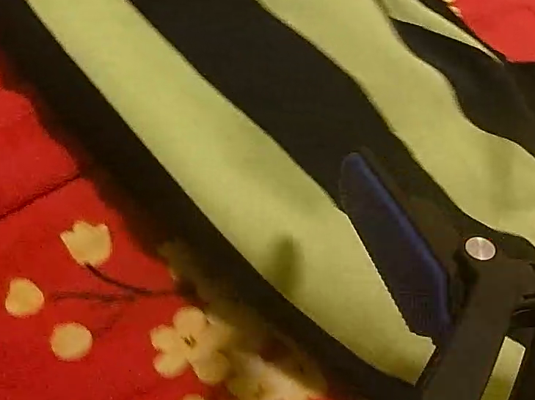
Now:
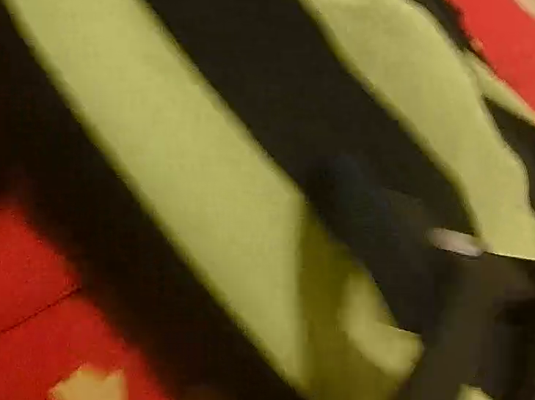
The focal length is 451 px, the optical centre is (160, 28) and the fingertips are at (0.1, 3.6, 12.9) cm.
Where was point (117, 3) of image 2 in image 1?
out of view
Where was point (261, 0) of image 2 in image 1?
out of view
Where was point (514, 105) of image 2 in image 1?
[458, 38]
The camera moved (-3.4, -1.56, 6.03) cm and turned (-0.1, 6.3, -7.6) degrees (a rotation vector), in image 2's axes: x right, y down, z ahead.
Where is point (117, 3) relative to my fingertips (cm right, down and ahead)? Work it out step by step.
Same point in image 1: out of view, so can't triangulate
Depth ~ 12.0 cm
Right of the camera = (x - centre x) * depth / focal length = (117 - 160) * 12.0 / 451 = -1.1 cm
Down from the camera = (y - centre y) * depth / focal length = (3 - 28) * 12.0 / 451 = -0.7 cm
From the fingertips = (right, down, depth) - fingertips = (-1.1, -0.7, 12.0) - (0.1, 3.6, 12.9) = (-1.2, -4.3, -0.9) cm
Between the fingers? no
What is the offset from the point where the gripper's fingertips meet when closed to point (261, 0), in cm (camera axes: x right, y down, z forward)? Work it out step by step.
Same point in image 1: out of view, so can't triangulate
Depth ~ 13.1 cm
Right of the camera = (x - centre x) * depth / focal length = (261 - 160) * 13.1 / 451 = 2.9 cm
Down from the camera = (y - centre y) * depth / focal length = (0 - 28) * 13.1 / 451 = -0.8 cm
From the fingertips = (right, down, depth) - fingertips = (2.9, -0.8, 13.1) - (0.1, 3.6, 12.9) = (2.8, -4.4, 0.2) cm
Between the fingers? no
